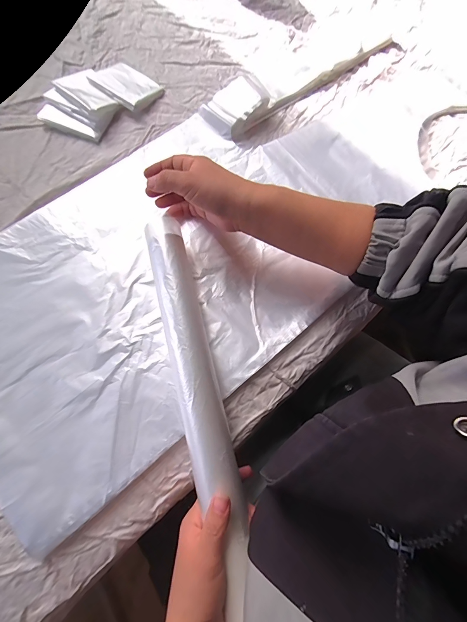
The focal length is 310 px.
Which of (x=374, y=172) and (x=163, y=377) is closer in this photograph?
(x=163, y=377)

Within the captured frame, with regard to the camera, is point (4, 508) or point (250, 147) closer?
point (4, 508)

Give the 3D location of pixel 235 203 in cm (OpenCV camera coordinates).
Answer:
(0.2, -10.3, 29.5)

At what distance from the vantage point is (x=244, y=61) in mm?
467

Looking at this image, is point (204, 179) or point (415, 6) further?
point (415, 6)

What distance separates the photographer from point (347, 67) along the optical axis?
1.531ft

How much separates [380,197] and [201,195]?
0.816 ft

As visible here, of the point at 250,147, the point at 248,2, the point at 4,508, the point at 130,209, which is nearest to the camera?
the point at 4,508

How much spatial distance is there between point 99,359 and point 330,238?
0.867 ft

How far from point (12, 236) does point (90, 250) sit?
0.093 meters

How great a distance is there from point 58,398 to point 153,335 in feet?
0.367

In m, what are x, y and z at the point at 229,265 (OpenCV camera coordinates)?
(-0.005, -0.055, 0.369)

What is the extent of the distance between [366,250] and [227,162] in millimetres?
231

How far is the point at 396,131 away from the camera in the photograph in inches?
16.77

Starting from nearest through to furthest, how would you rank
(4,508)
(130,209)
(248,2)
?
(4,508)
(130,209)
(248,2)

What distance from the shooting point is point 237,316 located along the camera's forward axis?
1.134ft

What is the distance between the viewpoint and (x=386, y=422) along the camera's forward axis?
0.446ft

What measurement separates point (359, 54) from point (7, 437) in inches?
26.65

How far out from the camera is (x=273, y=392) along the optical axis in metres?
0.334

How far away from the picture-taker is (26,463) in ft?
0.965

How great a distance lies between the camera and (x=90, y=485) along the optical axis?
0.945ft

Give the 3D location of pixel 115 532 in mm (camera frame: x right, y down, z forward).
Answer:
(-111, 208, 289)

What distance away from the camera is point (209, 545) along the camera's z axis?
0.775ft
